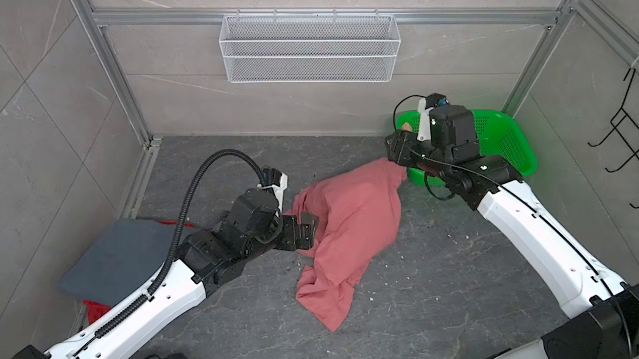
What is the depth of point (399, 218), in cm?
95.2
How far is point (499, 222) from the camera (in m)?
0.525
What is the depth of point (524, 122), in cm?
114.3
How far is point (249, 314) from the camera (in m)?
0.860
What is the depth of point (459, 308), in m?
0.875
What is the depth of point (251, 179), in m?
1.124
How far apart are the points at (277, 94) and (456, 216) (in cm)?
64.0
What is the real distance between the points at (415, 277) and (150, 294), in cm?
66.8
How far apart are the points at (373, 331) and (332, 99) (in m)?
0.646
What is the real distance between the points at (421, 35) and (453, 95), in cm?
25.7
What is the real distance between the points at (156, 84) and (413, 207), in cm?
84.6
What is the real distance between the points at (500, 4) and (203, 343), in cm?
109.4
